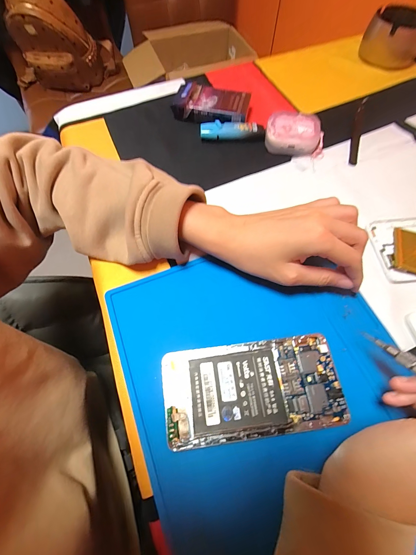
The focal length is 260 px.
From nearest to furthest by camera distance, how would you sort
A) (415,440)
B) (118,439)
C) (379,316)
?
(415,440)
(379,316)
(118,439)

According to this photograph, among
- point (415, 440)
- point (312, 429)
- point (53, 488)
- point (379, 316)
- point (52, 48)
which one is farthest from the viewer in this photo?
point (52, 48)

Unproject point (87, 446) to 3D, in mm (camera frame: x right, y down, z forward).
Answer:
(-149, 210, 319)

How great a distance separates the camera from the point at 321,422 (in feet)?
0.646

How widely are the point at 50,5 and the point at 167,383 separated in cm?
106.6

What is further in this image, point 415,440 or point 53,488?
point 53,488

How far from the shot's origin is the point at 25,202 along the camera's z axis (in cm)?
24.9

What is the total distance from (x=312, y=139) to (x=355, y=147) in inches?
2.62

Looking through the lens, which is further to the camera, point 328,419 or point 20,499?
point 20,499

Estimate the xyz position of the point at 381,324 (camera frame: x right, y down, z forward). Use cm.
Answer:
(15.6, 4.2, 23.1)

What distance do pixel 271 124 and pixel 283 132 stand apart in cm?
1.9

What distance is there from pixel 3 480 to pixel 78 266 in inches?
12.28

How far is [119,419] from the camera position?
1.259 ft

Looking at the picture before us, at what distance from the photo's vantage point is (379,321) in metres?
0.233

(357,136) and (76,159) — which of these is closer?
(76,159)

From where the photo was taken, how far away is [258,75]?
0.398 metres

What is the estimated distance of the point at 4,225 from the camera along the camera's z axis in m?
0.247

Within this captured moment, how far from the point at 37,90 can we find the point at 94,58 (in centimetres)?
26.5

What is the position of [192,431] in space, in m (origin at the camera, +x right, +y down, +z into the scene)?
(-0.012, 0.118, 0.196)

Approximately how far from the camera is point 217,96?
1.174ft

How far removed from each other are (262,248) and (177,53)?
104.7 cm

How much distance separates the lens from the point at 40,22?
71.4 cm

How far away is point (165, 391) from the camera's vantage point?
209 millimetres
